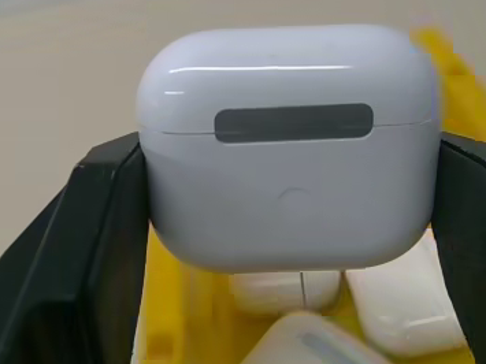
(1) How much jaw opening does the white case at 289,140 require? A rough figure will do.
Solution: 5 centimeters
